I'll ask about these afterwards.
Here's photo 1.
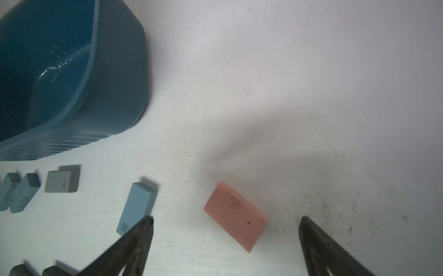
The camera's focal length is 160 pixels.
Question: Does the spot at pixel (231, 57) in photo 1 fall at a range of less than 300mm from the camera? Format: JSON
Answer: {"estimate": true}

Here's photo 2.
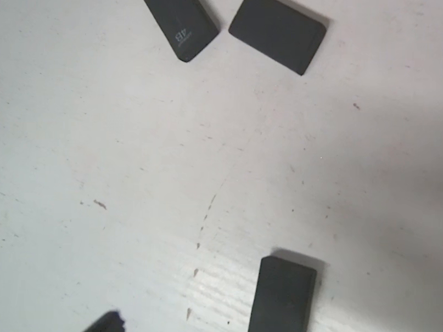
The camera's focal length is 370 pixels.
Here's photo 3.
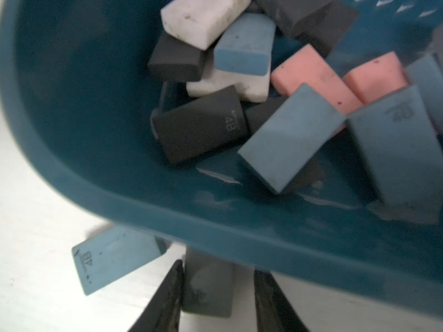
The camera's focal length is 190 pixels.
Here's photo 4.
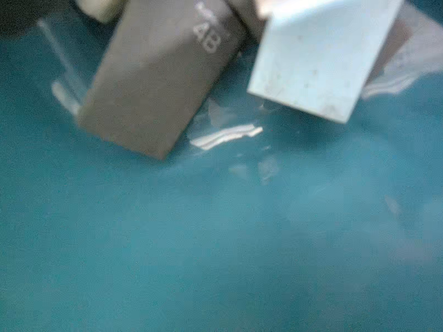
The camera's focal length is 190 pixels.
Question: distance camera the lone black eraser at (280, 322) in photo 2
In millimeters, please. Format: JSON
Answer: {"estimate_mm": 167}

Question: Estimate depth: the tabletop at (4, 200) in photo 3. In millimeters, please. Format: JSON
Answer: {"estimate_mm": 111}

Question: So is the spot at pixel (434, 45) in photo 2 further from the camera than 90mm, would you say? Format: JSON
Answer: {"estimate": true}

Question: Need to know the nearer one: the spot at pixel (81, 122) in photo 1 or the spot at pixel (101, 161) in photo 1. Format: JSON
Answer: {"estimate": "spot at pixel (81, 122) in photo 1"}

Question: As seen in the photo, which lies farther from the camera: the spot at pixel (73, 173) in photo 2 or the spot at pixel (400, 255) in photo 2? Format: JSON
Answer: {"estimate": "spot at pixel (73, 173) in photo 2"}

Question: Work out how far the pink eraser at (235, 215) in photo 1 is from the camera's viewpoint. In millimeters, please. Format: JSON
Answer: {"estimate_mm": 115}

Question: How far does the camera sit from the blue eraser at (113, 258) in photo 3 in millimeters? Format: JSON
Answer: {"estimate_mm": 93}

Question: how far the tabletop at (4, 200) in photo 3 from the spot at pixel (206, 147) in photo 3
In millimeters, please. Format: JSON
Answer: {"estimate_mm": 132}

